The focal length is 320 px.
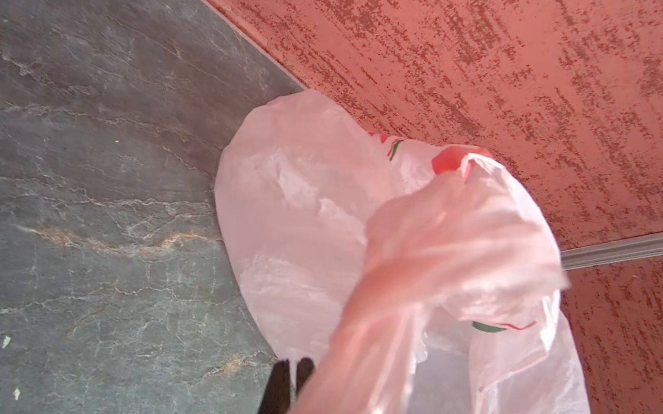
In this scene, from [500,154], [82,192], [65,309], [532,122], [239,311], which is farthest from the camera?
[500,154]

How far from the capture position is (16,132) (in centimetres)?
20.3

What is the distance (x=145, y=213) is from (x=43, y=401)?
13.1cm

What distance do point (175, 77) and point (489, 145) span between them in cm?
49.1

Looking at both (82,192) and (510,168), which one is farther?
(510,168)

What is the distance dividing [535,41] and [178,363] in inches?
19.75

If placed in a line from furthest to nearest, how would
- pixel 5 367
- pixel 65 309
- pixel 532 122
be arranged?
1. pixel 532 122
2. pixel 65 309
3. pixel 5 367

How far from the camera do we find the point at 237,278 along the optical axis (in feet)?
0.977

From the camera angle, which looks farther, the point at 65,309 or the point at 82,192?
the point at 82,192

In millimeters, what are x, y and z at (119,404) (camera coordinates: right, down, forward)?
(-146, 127, 209)

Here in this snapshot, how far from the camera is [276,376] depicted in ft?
0.280

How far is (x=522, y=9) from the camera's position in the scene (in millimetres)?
383

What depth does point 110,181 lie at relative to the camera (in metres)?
0.241

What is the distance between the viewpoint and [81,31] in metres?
0.254

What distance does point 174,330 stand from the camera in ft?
0.813

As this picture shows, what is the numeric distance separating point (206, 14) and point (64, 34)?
165 millimetres

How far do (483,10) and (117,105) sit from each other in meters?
0.404

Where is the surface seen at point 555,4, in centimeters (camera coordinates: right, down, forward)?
(24.3, -20.9, 37.7)

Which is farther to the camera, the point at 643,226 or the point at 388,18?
the point at 643,226

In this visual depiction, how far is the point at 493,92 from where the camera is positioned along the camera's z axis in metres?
0.478

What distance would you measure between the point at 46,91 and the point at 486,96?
517 millimetres

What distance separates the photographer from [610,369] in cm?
73.5

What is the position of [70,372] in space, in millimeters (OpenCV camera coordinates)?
(-170, 101, 194)
